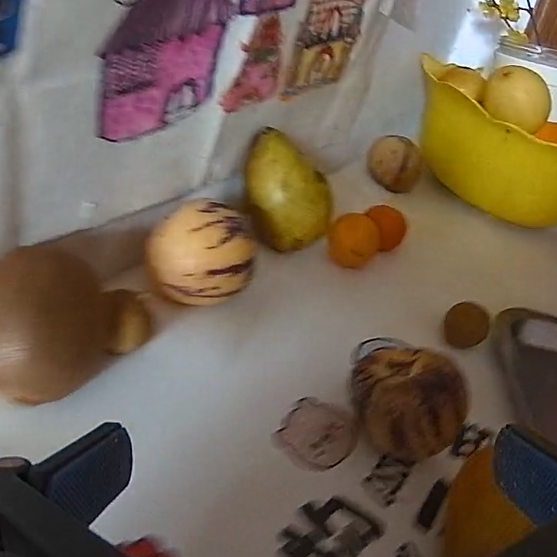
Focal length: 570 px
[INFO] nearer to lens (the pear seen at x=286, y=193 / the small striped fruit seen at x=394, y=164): The pear.
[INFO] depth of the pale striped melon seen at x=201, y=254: 25.6 cm.
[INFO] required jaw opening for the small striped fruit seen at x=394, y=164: 4.7 cm.
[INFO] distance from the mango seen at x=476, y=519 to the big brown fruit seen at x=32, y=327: 17.1 cm.
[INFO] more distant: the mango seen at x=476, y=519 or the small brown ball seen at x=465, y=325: The small brown ball.
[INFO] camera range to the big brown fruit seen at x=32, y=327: 18.6 cm.
